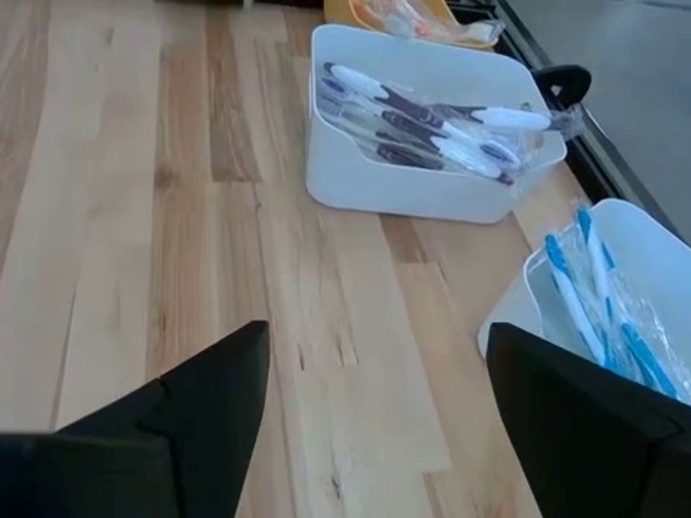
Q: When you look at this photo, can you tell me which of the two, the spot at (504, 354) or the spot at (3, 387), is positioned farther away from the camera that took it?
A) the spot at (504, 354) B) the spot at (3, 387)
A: B
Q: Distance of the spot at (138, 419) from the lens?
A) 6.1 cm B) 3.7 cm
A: A
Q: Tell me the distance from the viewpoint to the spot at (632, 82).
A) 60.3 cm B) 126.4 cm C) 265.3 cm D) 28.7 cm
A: C
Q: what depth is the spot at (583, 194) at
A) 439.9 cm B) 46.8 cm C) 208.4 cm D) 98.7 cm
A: B
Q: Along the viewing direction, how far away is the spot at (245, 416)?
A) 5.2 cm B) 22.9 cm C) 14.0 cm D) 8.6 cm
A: D
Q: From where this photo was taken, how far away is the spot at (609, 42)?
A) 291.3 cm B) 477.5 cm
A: A
